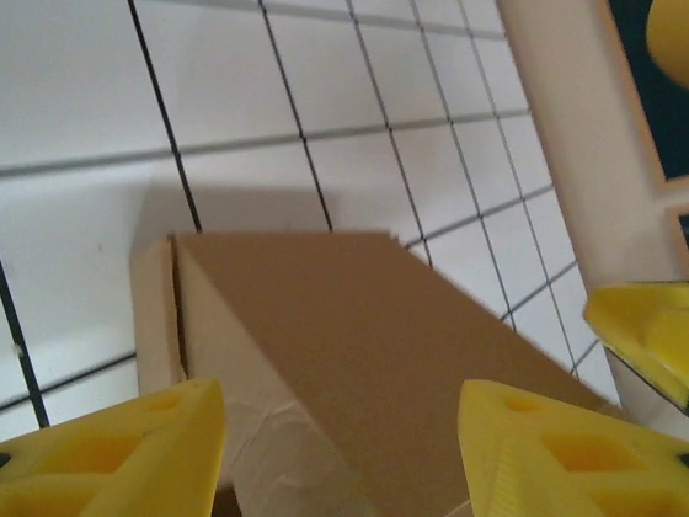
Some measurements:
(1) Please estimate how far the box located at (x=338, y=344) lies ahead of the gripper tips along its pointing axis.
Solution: 8.3 cm
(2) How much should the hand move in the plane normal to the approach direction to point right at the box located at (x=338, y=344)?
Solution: right by 0.1 cm; down by 5.6 cm
